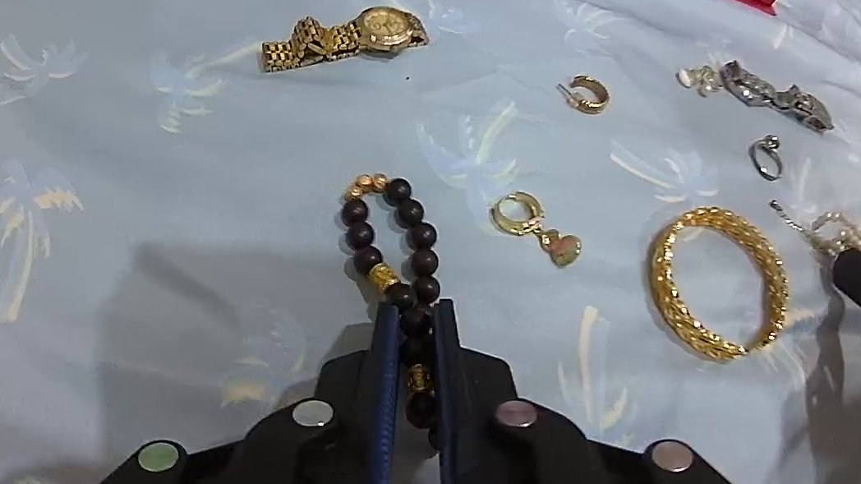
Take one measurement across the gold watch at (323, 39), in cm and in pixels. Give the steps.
True size: about 6.4 cm
Edge pixels: (261, 48), (423, 26)
Size in pixels = sqrt((423 - 261)^2 + (48 - 26)^2) = 163 px
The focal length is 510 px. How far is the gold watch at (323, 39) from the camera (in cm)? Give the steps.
Distance from the camera = focal length * true size / size in pixels = 510 * 6.4 / 163 = 20.0 cm
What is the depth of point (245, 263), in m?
0.14
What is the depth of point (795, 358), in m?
0.14
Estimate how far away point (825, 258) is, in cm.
16.9
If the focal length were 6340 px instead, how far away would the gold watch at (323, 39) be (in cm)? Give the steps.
Distance from the camera = focal length * true size / size in pixels = 6340 * 6.4 / 163 = 248.9 cm
